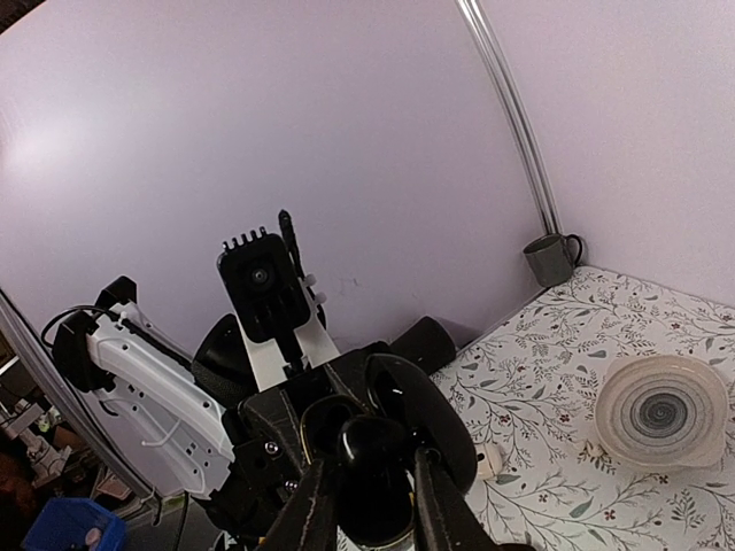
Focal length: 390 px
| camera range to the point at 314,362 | 0.213 m |
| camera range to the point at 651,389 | 0.417 m |
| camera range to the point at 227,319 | 0.276 m |
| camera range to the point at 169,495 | 0.648 m |
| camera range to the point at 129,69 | 0.487 m |
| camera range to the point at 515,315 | 0.739 m |
